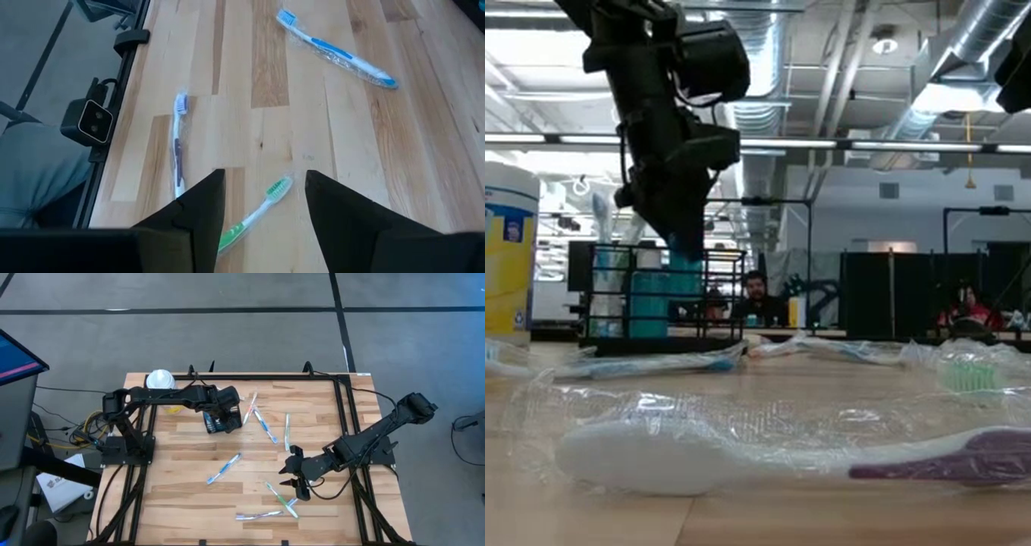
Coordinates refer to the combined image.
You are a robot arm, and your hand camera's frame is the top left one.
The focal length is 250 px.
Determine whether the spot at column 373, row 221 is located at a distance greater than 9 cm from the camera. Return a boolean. False
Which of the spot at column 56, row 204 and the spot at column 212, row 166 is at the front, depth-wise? The spot at column 212, row 166.
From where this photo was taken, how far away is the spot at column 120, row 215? About 27.5 cm.
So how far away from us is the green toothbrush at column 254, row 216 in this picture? About 24.4 cm.
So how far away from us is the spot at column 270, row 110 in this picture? About 29.6 cm.
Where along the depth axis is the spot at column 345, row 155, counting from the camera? About 25.5 cm.
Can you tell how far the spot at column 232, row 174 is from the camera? About 27.1 cm.
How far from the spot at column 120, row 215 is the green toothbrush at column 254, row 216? About 15.2 cm.
